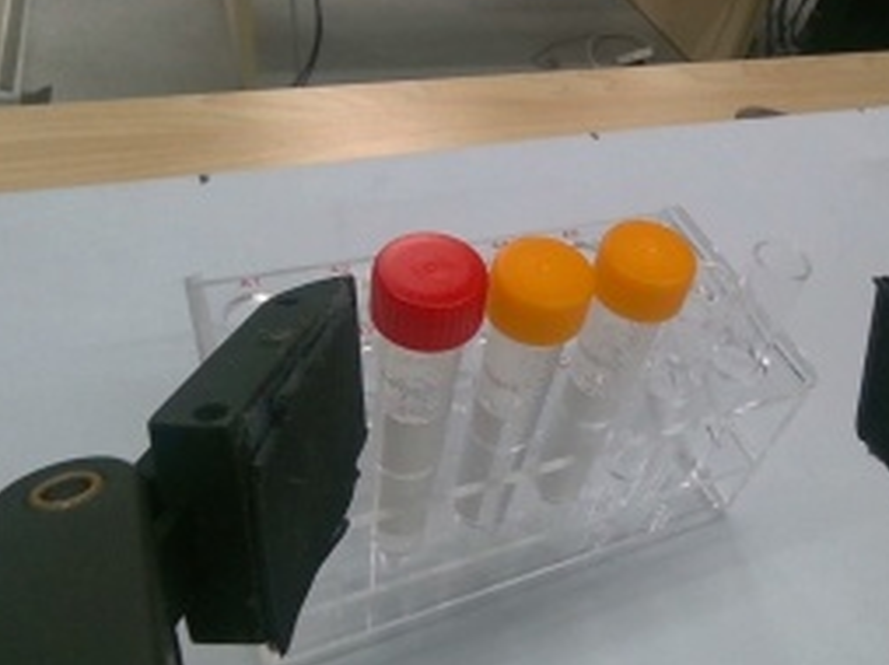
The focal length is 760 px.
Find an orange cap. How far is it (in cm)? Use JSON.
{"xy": [544, 271], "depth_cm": 14.7}
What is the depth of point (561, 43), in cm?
202.3
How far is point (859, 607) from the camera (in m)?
0.243
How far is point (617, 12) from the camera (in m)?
2.241
